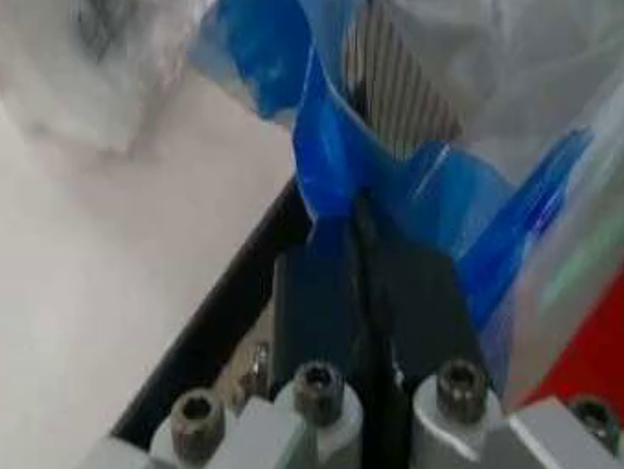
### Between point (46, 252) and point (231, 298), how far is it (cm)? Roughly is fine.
16 centimetres

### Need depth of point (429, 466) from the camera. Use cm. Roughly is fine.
8 centimetres

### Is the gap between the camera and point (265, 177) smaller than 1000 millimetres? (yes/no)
Yes

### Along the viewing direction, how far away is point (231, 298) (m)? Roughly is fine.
0.54 metres

